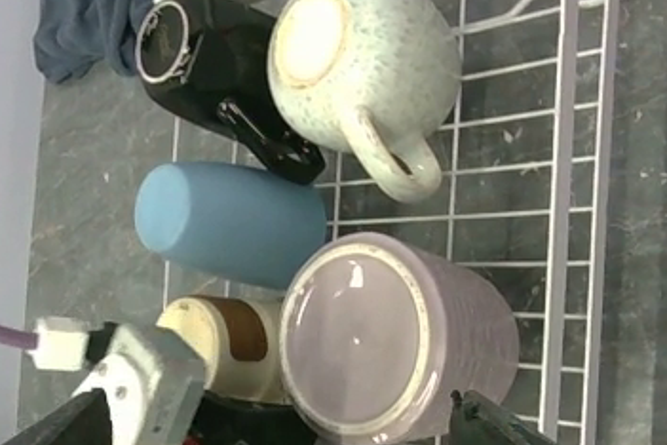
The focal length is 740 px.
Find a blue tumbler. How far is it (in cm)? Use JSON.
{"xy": [234, 223], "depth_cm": 43.0}
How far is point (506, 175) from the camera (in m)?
0.444
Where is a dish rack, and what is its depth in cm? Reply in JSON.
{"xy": [517, 213], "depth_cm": 43.0}
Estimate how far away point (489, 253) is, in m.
0.449
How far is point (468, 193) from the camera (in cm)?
46.2
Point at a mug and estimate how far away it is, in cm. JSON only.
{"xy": [365, 54], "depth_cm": 36.1}
